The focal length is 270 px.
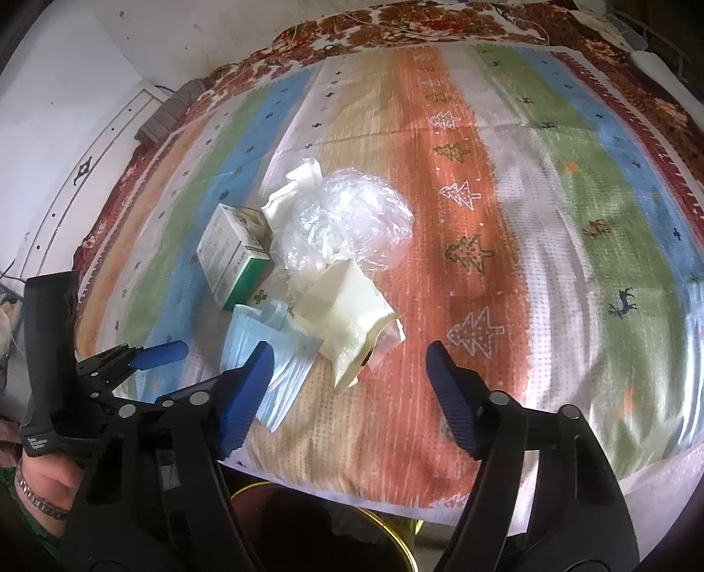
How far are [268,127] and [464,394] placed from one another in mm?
530

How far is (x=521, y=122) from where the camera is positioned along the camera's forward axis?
259mm

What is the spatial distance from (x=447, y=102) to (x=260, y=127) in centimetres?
35.7

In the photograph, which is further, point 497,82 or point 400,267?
point 497,82

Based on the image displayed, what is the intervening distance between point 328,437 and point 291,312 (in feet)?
0.362

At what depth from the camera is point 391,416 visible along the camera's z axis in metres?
0.169

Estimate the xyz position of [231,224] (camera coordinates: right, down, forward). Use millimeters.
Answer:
(-117, -54, 247)

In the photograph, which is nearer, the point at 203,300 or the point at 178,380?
the point at 178,380

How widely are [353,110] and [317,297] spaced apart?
0.340 metres

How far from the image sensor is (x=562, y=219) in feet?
0.631

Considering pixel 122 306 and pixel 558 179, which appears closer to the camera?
pixel 558 179

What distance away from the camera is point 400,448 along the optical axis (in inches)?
6.18

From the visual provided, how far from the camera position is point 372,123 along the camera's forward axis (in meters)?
0.338

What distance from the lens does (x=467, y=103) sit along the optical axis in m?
0.305

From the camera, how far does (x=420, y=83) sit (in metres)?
0.363

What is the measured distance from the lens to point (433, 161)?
10.61 inches

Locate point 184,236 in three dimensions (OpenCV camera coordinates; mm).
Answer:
(-265, -68, 373)
